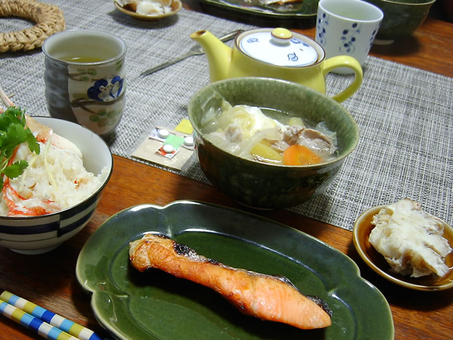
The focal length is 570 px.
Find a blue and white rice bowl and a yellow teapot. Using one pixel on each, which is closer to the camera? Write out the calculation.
Blue and white rice bowl: at (39, 224), depth ≈ 36.9 cm
Yellow teapot: at (276, 59), depth ≈ 53.0 cm
Compare the depths: 36.9 < 53.0
Closer: blue and white rice bowl
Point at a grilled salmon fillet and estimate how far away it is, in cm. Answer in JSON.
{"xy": [232, 284], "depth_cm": 37.7}
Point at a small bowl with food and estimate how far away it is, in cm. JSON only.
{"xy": [26, 178], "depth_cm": 39.9}
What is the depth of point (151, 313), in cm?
37.6
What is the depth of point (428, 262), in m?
0.40
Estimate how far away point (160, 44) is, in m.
0.73
